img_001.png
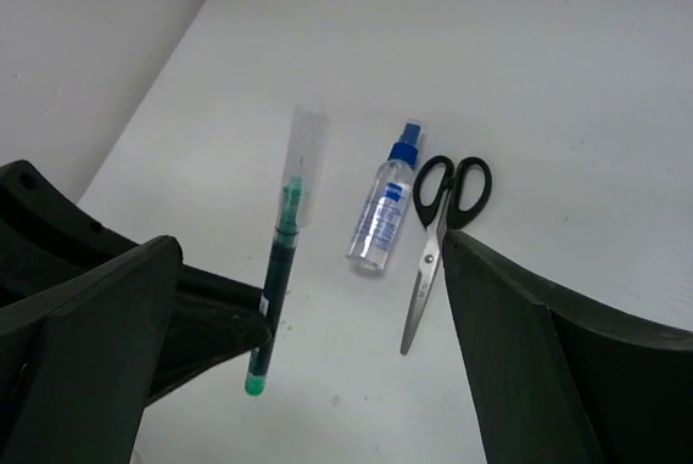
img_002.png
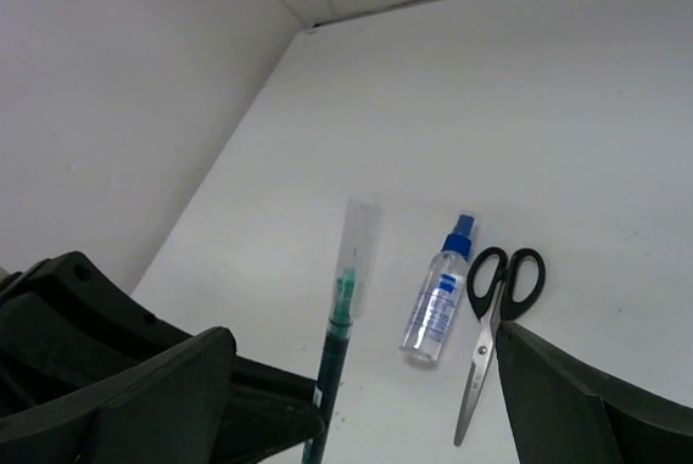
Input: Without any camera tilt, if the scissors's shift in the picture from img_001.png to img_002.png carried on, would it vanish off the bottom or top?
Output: Bottom
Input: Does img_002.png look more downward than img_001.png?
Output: No
